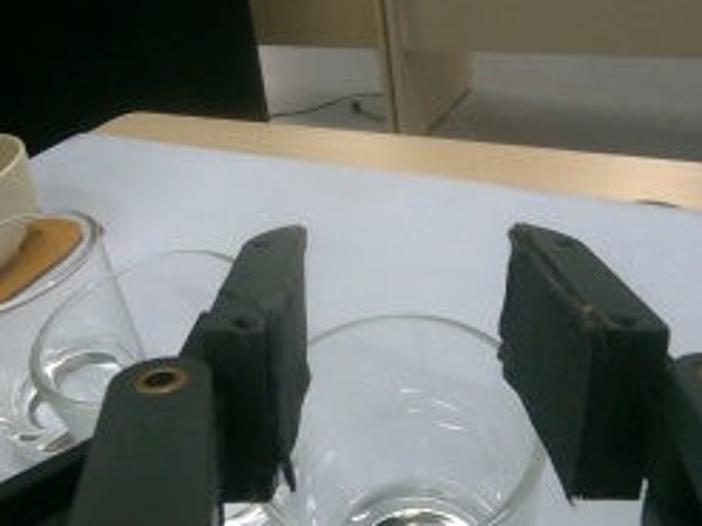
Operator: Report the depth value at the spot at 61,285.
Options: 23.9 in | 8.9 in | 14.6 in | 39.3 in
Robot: 8.9 in
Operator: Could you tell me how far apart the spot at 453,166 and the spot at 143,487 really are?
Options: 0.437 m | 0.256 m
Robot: 0.437 m
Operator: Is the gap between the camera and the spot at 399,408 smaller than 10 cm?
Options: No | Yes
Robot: No
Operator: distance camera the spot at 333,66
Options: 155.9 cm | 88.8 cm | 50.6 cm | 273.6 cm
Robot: 273.6 cm
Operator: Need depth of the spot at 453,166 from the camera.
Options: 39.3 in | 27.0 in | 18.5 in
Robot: 18.5 in
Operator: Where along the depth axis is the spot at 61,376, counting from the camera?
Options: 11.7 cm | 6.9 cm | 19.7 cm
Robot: 19.7 cm
